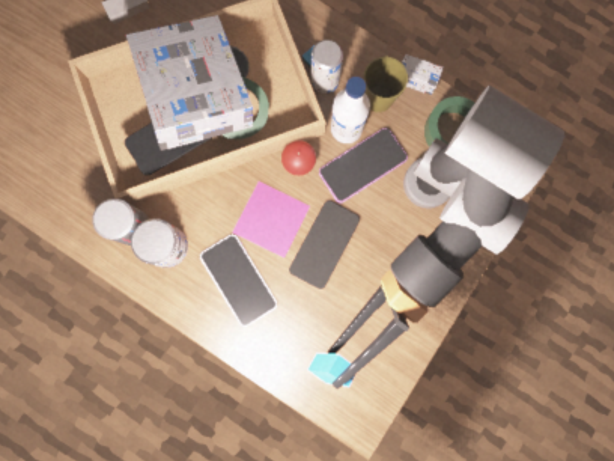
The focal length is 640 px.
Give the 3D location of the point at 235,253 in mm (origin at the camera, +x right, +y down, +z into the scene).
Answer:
(-127, 41, 1148)

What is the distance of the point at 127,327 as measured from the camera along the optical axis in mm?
1876

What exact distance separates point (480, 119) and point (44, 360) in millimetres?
1679

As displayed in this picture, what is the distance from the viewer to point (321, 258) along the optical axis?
114.7cm

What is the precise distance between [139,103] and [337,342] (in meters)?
0.630

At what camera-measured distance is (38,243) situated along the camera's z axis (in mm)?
1903

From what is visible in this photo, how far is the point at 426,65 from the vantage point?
1.142 meters

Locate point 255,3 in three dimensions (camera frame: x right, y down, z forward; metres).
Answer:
(-0.093, -0.407, 1.135)

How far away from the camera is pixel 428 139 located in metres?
1.159

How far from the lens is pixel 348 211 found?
1156mm

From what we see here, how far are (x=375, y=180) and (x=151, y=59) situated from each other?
0.440m

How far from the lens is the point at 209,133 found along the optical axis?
3.472ft

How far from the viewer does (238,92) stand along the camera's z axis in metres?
1.039

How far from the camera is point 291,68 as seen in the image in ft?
3.909

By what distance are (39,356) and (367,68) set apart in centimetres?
132.7

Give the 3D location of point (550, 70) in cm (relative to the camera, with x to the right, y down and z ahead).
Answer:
(76.9, -50.7, 195.8)
